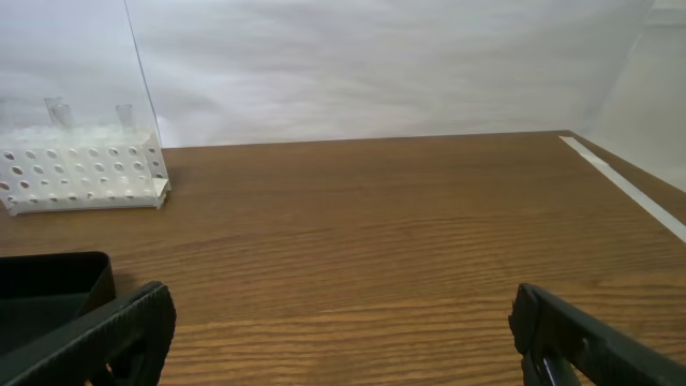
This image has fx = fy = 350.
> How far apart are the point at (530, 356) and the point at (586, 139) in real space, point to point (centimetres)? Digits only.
81.5
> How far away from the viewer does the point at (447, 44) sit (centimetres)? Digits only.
58.9
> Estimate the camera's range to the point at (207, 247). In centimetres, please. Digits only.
38.6
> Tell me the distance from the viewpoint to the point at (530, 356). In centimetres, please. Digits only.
8.9
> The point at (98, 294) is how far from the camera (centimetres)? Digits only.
27.9
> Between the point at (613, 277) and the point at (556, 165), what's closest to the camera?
point at (613, 277)
